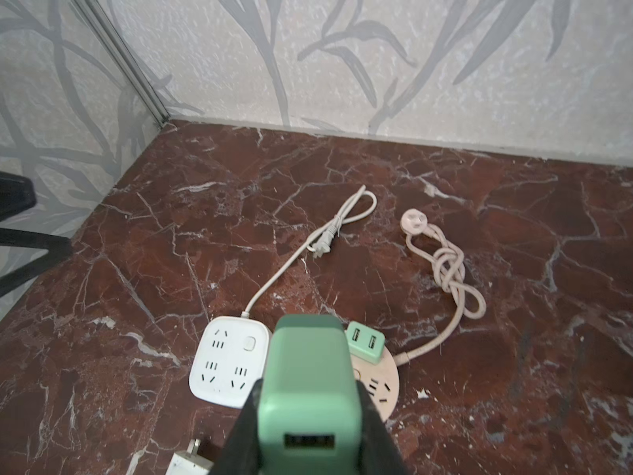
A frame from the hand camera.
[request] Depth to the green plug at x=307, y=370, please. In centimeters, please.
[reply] 7.4 centimeters
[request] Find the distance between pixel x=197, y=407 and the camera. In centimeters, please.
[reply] 34.7 centimeters
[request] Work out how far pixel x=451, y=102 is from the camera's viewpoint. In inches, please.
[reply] 19.0 inches
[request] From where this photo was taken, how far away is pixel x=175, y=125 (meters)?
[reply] 0.691 meters
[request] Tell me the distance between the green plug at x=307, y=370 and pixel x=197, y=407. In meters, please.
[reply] 0.360 meters
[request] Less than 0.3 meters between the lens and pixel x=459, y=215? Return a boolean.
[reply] False
